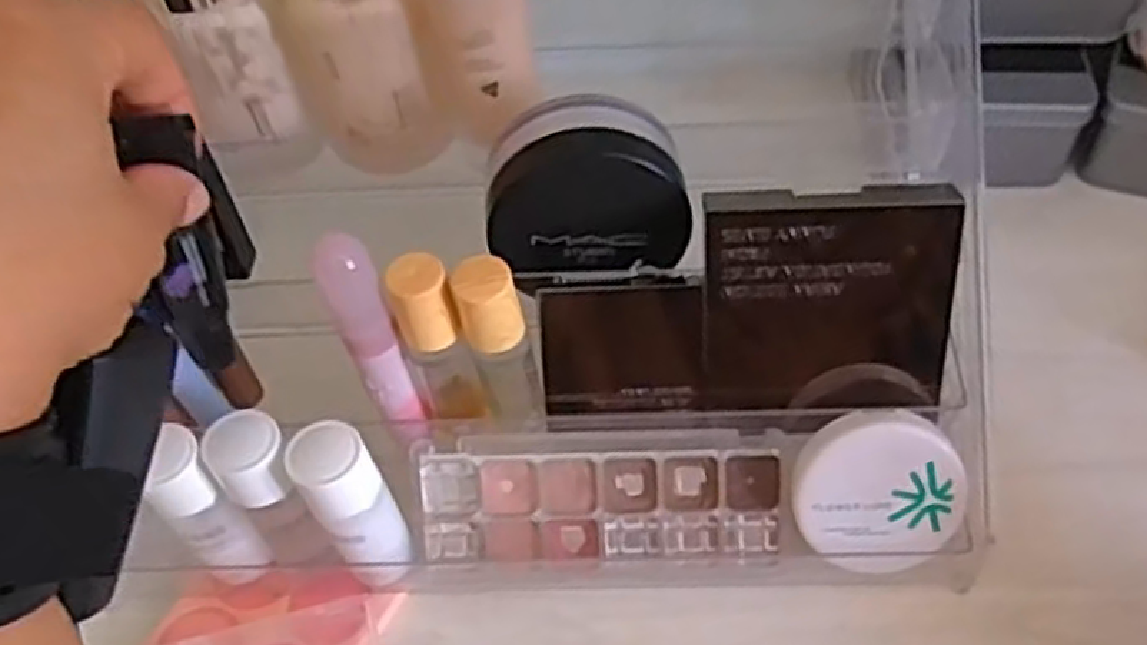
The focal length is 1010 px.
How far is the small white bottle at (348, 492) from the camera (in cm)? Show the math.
Endpoints: (307, 425), (395, 581)
Real size ≈ 6.0 cm
Size in the image = √((395 - 307)² + (581 - 425)²) = 179 px
Distance from the camera = focal length × real size / size in the image = 1010 × 6.0 / 179 = 33.9 cm
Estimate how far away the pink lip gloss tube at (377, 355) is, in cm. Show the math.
Endpoints: (328, 233), (415, 450)
Real size ≈ 7.4 cm
Size in the image = √((415 - 328)² + (450 - 233)²) = 234 px
Distance from the camera = focal length × real size / size in the image = 1010 × 7.4 / 234 = 31.9 cm
